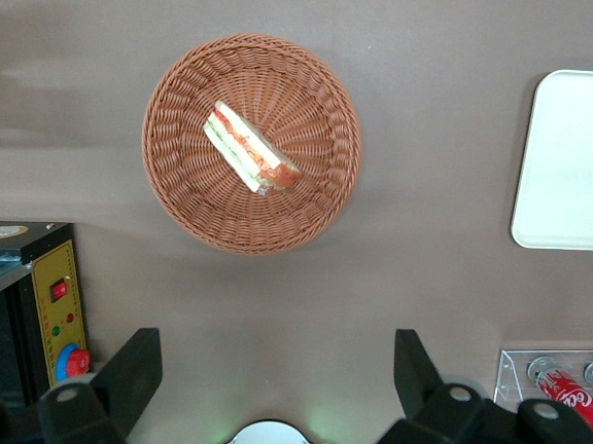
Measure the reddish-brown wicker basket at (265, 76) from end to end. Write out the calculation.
Real span ≈ 29.2 cm
Endpoints: (251, 34), (251, 253)
Apparent span = 253 - 34 = 219 px
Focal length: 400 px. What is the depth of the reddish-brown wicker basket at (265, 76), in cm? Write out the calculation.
Distance from the camera = focal length * real span / apparent span = 400 * 29.2 / 219 = 53.3 cm
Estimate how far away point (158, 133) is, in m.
0.538
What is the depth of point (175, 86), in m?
0.523
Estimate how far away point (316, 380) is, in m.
0.689
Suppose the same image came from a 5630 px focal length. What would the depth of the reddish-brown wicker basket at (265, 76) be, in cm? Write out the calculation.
Distance from the camera = focal length * real span / apparent span = 5630 * 29.2 / 219 = 750.7 cm
